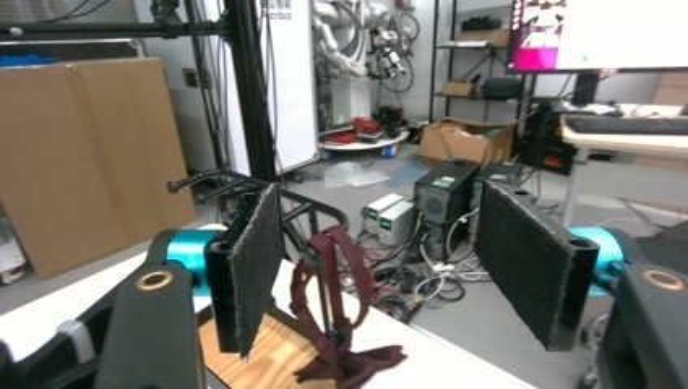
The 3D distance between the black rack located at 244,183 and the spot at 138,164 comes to 164 centimetres.
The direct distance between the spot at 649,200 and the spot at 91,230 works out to 248 centimetres.
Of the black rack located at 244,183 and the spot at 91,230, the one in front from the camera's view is the black rack located at 244,183.
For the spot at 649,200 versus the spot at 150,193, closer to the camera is the spot at 649,200.
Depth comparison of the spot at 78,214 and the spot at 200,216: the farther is the spot at 200,216.
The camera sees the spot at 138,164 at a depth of 170 centimetres.
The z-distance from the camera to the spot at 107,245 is 171 centimetres.
